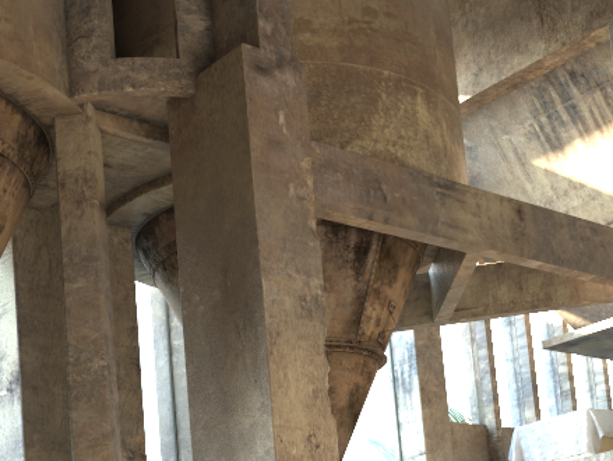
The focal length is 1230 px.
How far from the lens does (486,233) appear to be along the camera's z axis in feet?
42.1

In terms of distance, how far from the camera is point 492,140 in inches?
724

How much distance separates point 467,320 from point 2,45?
719cm

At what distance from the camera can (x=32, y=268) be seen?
12.4 m

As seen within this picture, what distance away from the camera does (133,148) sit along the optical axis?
11757 millimetres

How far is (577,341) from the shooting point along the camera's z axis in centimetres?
1846

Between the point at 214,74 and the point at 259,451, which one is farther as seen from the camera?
the point at 214,74

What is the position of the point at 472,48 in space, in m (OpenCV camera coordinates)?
(2.36, -2.51, 18.08)

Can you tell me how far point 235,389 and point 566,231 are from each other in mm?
5571

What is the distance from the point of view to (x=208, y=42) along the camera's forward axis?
1082cm

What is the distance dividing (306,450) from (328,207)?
291 centimetres

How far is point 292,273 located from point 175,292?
3.74m

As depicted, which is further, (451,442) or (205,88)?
(451,442)

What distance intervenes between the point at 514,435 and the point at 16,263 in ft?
26.8

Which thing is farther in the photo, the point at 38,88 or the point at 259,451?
the point at 38,88

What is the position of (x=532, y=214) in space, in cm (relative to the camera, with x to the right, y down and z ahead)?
(244, -17, 1344)

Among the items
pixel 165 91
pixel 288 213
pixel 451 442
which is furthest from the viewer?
pixel 451 442

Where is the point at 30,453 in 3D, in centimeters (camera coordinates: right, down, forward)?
(-263, 210, 1167)

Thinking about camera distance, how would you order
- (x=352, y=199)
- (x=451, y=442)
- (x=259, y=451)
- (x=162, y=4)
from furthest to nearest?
(x=451, y=442) > (x=162, y=4) > (x=352, y=199) > (x=259, y=451)

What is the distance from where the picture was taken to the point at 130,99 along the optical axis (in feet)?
35.7

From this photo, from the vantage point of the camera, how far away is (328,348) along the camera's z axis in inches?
499

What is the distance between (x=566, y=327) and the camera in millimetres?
20224

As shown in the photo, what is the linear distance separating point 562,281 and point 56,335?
20.4ft
